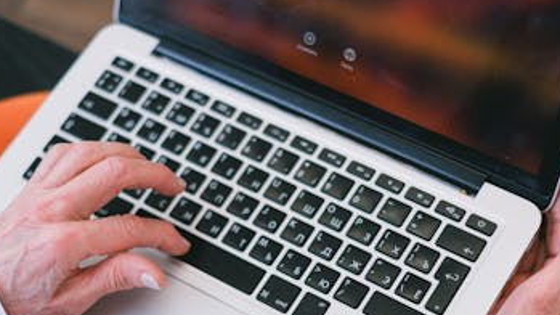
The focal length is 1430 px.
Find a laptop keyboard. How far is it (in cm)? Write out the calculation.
Position in the image: (284, 212)
Edge pixels: (82, 100), (448, 302)
Apparent span = √((448 - 82)² + (302 - 100)²) = 418 px
Actual span ≈ 27.4 cm
Distance from the camera = focal length × actual span / apparent span = 1430 × 27.4 / 418 = 93.7 cm
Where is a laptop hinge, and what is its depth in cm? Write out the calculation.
Position in the image: (326, 114)
Edge pixels: (159, 44), (483, 182)
Apparent span = √((483 - 159)² + (182 - 44)²) = 352 px
Actual span ≈ 23.6 cm
Distance from the camera = focal length × actual span / apparent span = 1430 × 23.6 / 352 = 95.9 cm
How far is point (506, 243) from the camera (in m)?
0.906
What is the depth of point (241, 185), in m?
0.959
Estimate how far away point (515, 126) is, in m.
0.890
